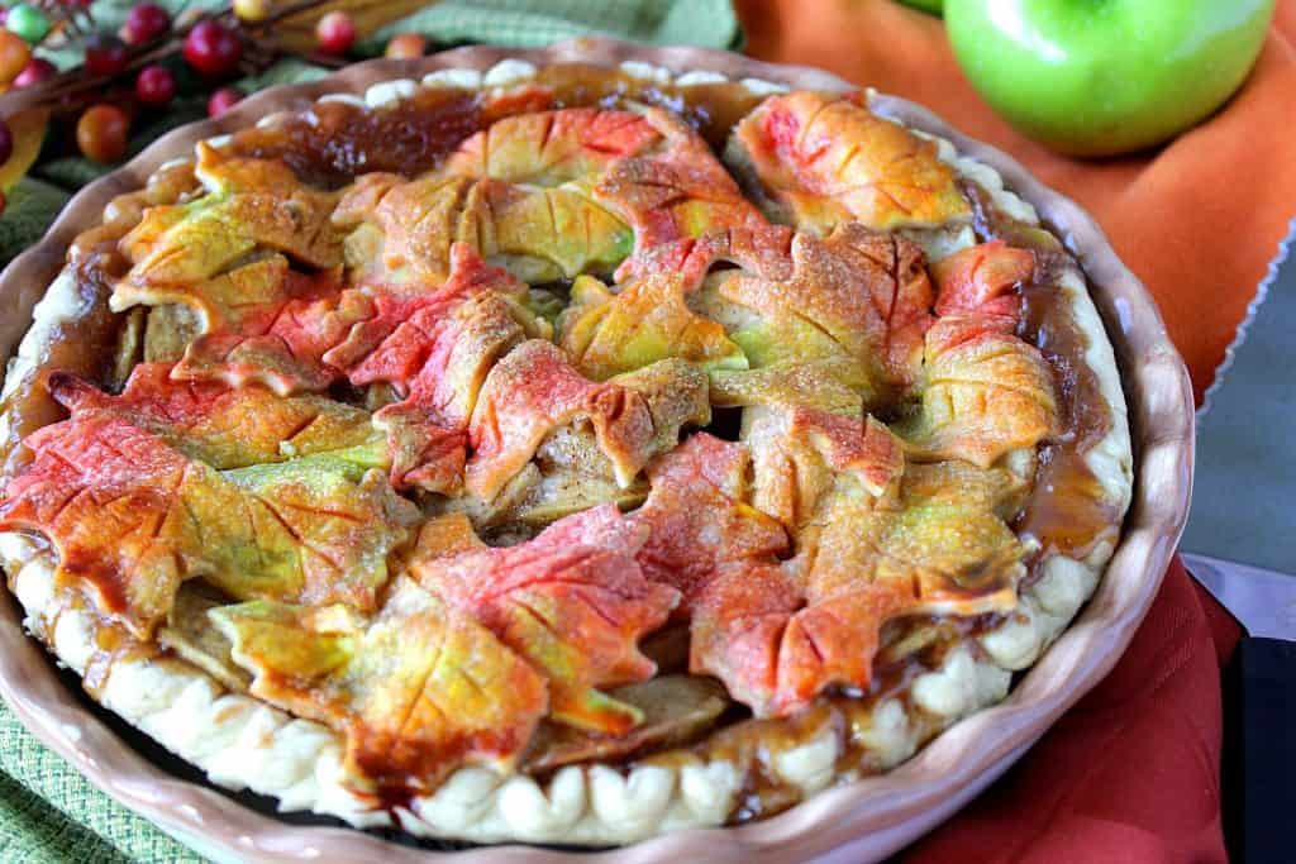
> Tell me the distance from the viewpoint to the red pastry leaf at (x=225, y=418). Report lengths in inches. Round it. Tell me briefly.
Somewhere near 19 inches.
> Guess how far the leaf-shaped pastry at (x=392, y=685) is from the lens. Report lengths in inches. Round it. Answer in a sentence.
It's roughly 16 inches from the lens.
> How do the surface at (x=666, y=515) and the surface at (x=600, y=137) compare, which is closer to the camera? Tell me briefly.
Should be the surface at (x=666, y=515).
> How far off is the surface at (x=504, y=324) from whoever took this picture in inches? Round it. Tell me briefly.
About 19 inches.
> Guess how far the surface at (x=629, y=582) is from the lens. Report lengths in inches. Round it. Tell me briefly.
Somewhere near 17 inches.
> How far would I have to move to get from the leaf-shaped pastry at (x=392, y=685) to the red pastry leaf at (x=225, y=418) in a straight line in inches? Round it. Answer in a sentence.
That's roughly 4 inches.
